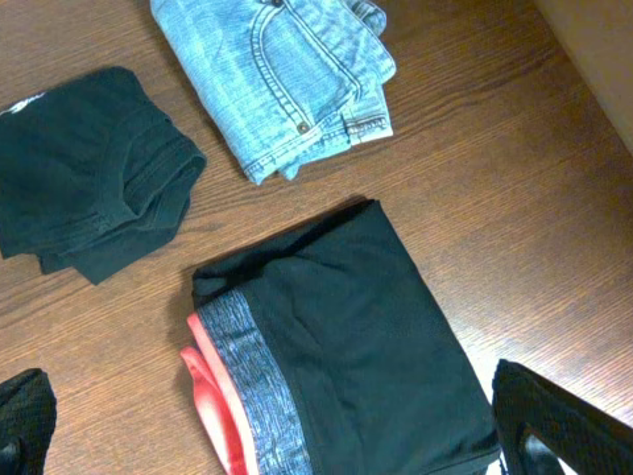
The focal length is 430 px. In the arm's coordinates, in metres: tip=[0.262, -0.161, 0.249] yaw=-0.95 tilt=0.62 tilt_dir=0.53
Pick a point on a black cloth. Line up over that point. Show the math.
Black cloth: at (393, 407)
Spot straight below the gripper: (238, 341)
Error right in the image ~ 0.119 m
Error up in the image ~ -0.049 m
Image right, in the arm's axes = (cos(yaw), sin(yaw)) = (cos(-0.95), sin(-0.95)) = (0.582, -0.813)
Image up, in the arm's axes = (-sin(yaw), cos(yaw)) = (0.813, 0.582)
Move = error right * image right + error up * image up = 0.119 * (0.582, -0.813) + (-0.049) * (0.813, 0.582) = (0.029, -0.125) m
Goal = tip + move = (0.262, -0.161) + (0.029, -0.125) = (0.291, -0.286) m
Distance to move = sqrt(0.029**2 + (-0.125)**2) = 0.128 m
Lined up to begin with (within 0.02 m)? 0.128 >= 0.02, so no
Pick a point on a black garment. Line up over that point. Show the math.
Black garment: at (89, 166)
Spot straight below the gripper: (238, 341)
Error right in the image ~ -0.119 m
Error up in the image ~ 0.132 m
Image right, in the arm's axes = (cos(yaw), sin(yaw)) = (cos(-0.95), sin(-0.95)) = (0.582, -0.813)
Image up, in the arm's axes = (-sin(yaw), cos(yaw)) = (0.813, 0.582)
Move = error right * image right + error up * image up = -0.119 * (0.582, -0.813) + 0.132 * (0.813, 0.582) = (0.038, 0.174) m
Goal = tip + move = (0.262, -0.161) + (0.038, 0.174) = (0.300, 0.013) m
Distance to move = sqrt(0.038**2 + 0.174**2) = 0.178 m
Lined up to begin with (within 0.02 m)? 0.178 >= 0.02, so no
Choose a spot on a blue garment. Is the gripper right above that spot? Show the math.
Blue garment: at (288, 61)
Spot straight below the gripper: (238, 341)
Error right in the image ~ 0.038 m
Error up in the image ~ 0.223 m
Image right, in the arm's axes = (cos(yaw), sin(yaw)) = (cos(-0.95), sin(-0.95)) = (0.582, -0.813)
Image up, in the arm's axes = (-sin(yaw), cos(yaw)) = (0.813, 0.582)
Move = error right * image right + error up * image up = 0.038 * (0.582, -0.813) + 0.223 * (0.813, 0.582) = (0.203, 0.099) m
Goal = tip + move = (0.262, -0.161) + (0.203, 0.099) = (0.465, -0.062) m
Distance to move = sqrt(0.203**2 + 0.099**2) = 0.226 m
Lined up (within 0.02 m)? 0.226 >= 0.02, so no
